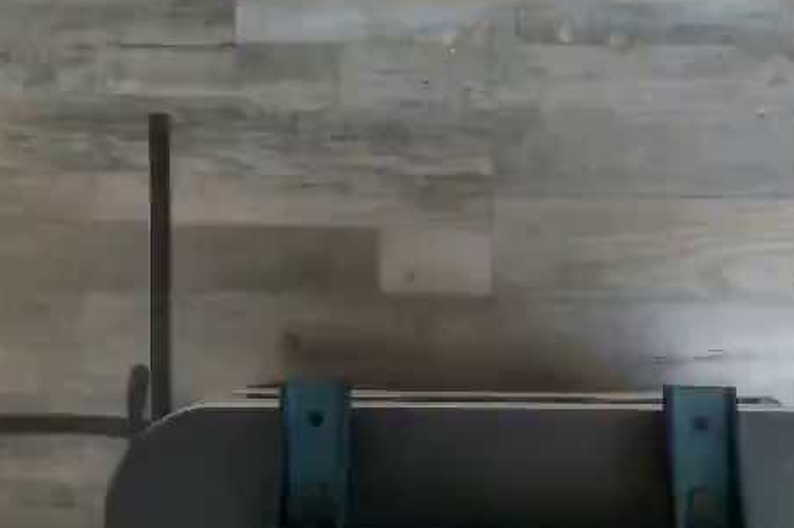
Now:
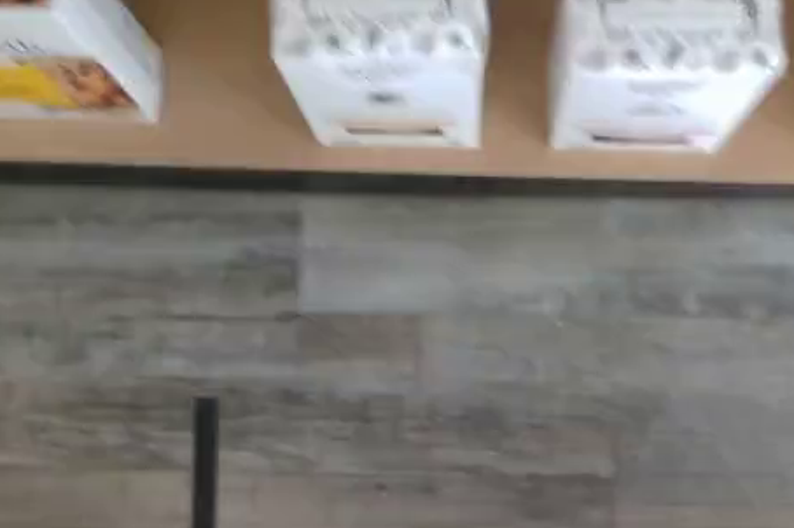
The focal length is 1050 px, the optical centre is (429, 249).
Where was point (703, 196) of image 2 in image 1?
out of view
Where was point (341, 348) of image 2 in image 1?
[272, 72]
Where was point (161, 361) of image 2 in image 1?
[119, 82]
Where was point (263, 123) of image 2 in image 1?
out of view
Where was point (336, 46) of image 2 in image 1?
out of view
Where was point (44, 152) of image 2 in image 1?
out of view
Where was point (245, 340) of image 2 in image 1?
[190, 65]
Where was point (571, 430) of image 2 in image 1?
[461, 139]
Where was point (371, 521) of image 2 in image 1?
[298, 212]
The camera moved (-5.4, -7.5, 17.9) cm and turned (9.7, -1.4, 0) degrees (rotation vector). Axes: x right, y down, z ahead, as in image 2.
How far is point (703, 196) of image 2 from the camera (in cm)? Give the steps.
Match in image 1: out of view, so can't triangulate
Depth ≈ 84.2 cm
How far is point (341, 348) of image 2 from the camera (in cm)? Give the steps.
Match in image 1: (272, 72)
Lens distortion: small
With the camera's turn undone = (272, 72) rotated by (-9.7, 1.4, 0) degrees = (300, 252)
Disparity in y = 252 - 348 = -96 px
Pixels from centre = 252 - 249 = 3 px
Depth = (focal length * move down - pixels from centre * move ahead) / disparity = (1050 * (-7.5) - 3 * 17.9) / (-96) = (-7875 - 53.7) / (-96) = -7928.7 / (-96) = 82.6 cm
